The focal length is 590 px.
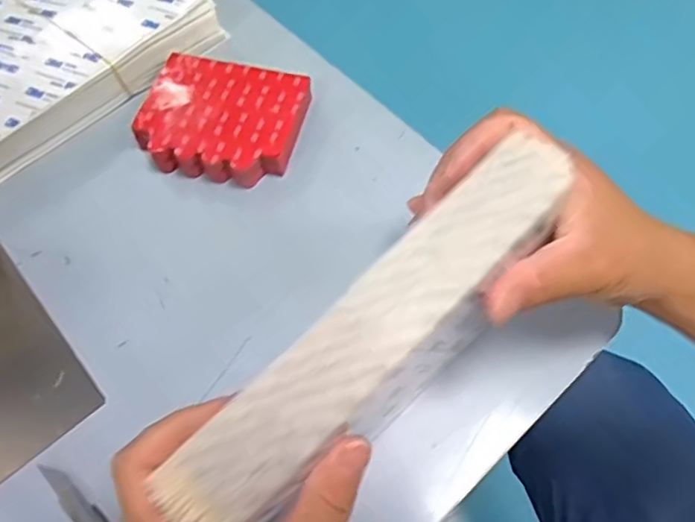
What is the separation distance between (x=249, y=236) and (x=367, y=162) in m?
0.10

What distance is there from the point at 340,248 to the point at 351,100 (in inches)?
4.48

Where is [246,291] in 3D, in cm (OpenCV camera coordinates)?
(-6.6, 2.0, 38.5)

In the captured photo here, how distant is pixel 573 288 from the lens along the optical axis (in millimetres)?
264

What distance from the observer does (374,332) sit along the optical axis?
0.731 ft

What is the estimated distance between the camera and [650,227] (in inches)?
11.44

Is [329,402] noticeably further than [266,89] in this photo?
No

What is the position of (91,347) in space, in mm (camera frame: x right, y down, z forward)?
(-156, 53, 360)

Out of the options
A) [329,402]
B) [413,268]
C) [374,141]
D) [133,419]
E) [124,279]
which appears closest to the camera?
[329,402]

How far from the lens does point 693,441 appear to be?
0.54 metres

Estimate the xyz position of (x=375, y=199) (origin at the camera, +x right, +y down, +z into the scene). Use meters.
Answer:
(0.019, -0.043, 0.410)

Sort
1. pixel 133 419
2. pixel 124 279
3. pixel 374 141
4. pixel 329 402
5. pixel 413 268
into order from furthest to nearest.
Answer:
pixel 374 141, pixel 124 279, pixel 133 419, pixel 413 268, pixel 329 402

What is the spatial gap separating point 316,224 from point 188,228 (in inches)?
3.41

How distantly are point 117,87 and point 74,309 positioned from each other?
0.546 feet

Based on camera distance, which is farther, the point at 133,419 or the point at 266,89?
the point at 266,89

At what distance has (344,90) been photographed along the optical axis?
435mm

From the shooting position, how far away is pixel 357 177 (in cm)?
41.5

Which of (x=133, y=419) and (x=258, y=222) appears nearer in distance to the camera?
(x=133, y=419)

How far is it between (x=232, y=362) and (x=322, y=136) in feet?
0.57

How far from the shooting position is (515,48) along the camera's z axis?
212.0 cm

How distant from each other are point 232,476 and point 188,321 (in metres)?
0.18

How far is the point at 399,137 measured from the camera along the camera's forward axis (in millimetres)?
425

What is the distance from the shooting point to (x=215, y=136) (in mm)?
401
